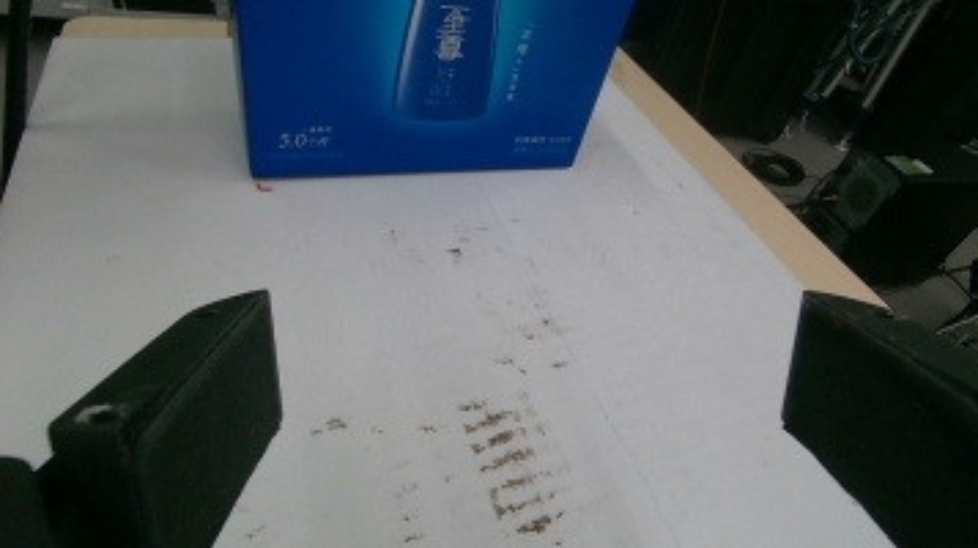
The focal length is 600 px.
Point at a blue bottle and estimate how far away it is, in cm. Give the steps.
Location: (450, 36)
Opposite edges: (408, 32), (495, 42)
Apparent size = √((495 − 408)² + (42 − 32)²) = 88 px
Physical size ≈ 5.6 cm
Distance = focal length × physical size ÷ apparent size = 600 × 5.6 ÷ 88 = 38.2 cm
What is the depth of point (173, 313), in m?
0.313
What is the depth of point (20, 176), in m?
0.366
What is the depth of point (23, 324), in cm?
29.3
